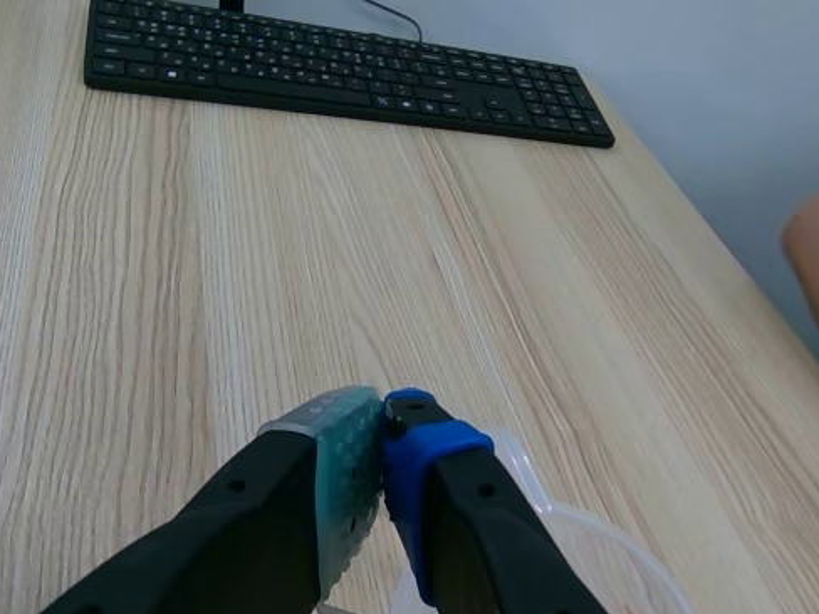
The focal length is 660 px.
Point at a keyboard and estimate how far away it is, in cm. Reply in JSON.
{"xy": [148, 46], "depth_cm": 45.4}
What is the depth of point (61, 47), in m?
0.45
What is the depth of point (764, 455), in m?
0.37
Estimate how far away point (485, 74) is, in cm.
56.5
